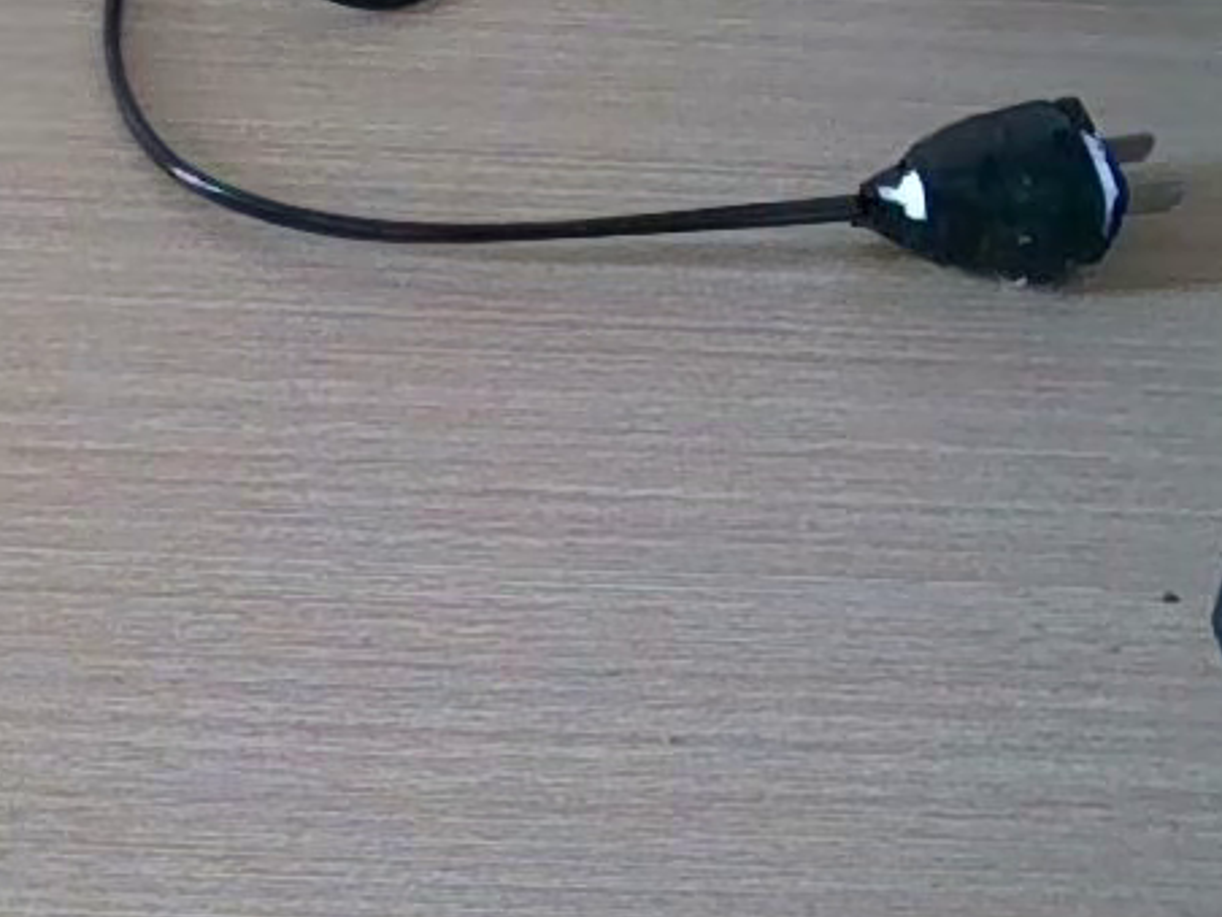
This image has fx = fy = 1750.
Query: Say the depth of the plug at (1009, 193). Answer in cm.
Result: 34.5
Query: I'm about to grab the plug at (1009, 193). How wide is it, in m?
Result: 0.037
